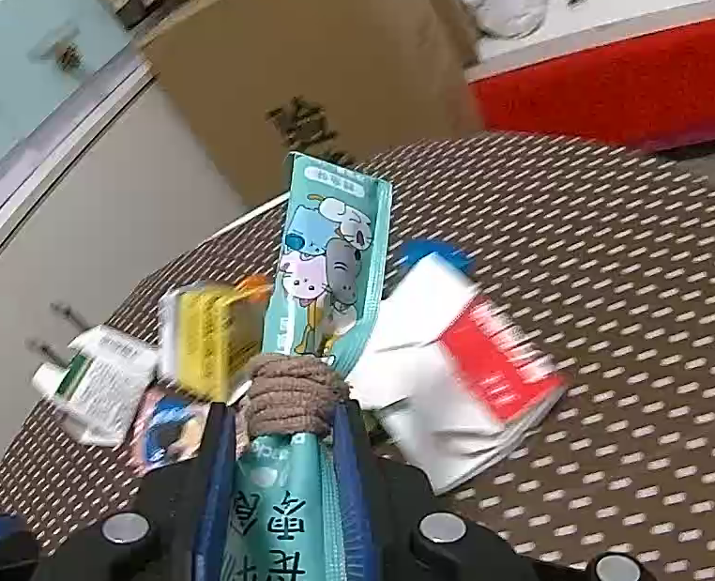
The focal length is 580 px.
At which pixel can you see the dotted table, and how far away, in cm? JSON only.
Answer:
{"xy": [704, 447], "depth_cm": 19.0}

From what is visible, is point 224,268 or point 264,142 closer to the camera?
point 224,268

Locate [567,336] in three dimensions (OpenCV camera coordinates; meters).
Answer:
(0.099, 0.022, 0.260)

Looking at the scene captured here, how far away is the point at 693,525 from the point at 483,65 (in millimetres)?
1230

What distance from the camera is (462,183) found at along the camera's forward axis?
383mm

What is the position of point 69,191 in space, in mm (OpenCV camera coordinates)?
(-454, -157, 828)

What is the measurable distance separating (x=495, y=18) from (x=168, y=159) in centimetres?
81.8

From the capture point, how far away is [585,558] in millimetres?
185

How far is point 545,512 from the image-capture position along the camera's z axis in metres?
0.206

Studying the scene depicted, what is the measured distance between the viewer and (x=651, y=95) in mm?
1136

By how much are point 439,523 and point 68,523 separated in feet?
1.081

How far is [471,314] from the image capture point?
26.6 cm

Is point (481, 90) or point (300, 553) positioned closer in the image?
point (300, 553)

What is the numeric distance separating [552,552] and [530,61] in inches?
48.49

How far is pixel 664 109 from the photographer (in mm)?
1151

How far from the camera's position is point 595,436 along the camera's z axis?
0.714 feet

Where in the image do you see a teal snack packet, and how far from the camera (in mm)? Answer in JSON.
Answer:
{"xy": [293, 541], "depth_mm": 97}

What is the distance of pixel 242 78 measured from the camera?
955 millimetres
